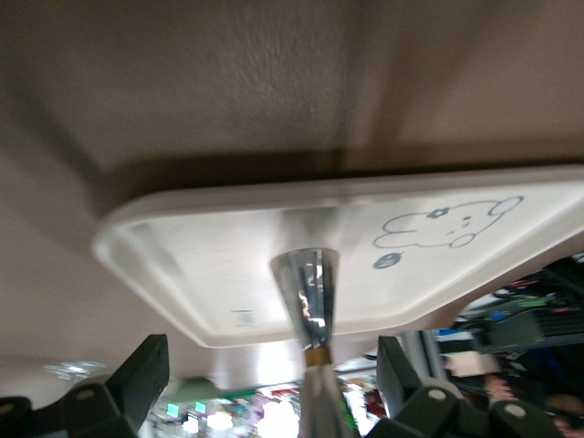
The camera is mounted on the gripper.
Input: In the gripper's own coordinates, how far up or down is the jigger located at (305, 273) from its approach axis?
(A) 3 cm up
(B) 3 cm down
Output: (A)
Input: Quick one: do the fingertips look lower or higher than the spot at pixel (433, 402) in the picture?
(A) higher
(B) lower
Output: (A)
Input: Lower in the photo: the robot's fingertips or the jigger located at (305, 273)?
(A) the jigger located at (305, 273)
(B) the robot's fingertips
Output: (B)
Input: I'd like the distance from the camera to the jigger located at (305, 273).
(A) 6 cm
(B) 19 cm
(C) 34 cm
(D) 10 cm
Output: (B)
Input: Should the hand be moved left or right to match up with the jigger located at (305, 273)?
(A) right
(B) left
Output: (A)
